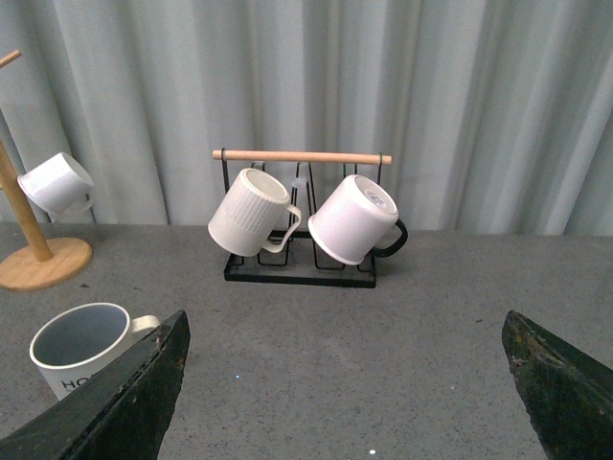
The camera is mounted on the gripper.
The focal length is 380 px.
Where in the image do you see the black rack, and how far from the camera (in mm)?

299,273, 578 millimeters

